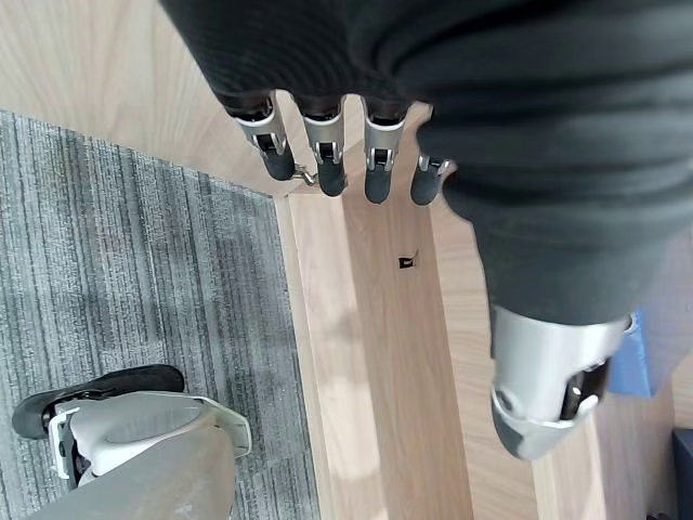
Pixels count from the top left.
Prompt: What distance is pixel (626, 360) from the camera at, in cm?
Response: I'd estimate 32.5 centimetres.

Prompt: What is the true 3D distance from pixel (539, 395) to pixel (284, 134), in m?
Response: About 0.136 metres apart.

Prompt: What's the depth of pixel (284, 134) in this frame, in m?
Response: Roughly 0.149 metres.

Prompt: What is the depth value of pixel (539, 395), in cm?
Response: That's 6.7 centimetres.

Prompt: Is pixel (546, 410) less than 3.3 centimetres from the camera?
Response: No

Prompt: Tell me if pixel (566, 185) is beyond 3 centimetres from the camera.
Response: Yes

